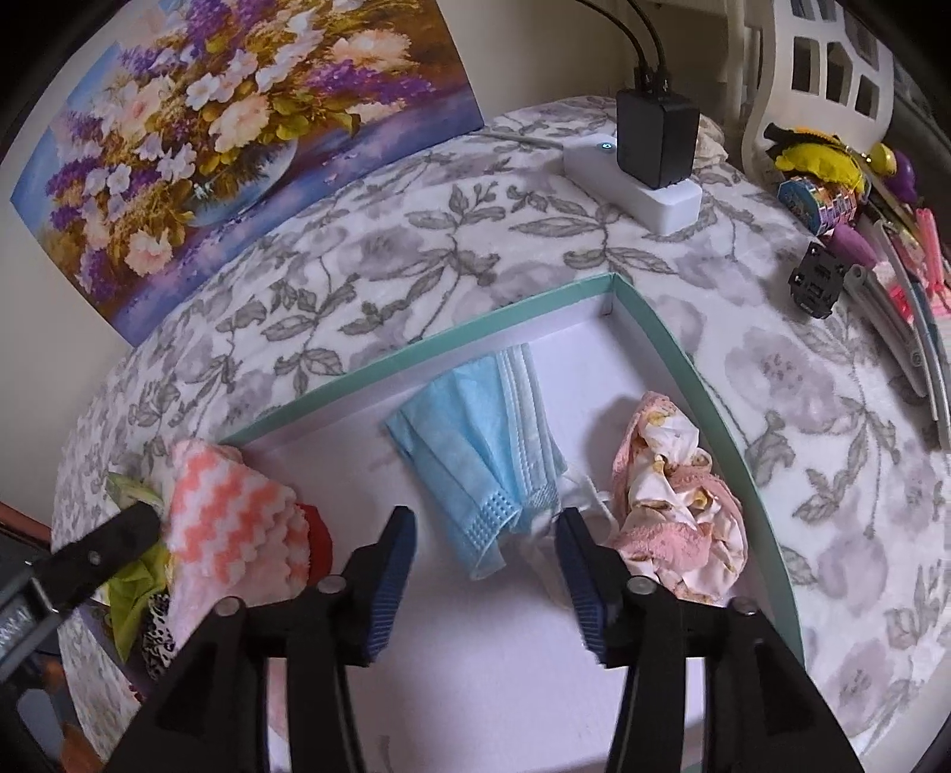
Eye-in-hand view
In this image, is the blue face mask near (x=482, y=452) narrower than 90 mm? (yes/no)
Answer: Yes
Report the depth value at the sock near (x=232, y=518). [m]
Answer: About 0.137 m
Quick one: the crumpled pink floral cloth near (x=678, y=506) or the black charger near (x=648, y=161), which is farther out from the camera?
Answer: The black charger
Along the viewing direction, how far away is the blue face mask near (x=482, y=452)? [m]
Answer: About 0.147 m
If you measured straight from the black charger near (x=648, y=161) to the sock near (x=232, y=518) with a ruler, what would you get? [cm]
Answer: About 31.0 cm
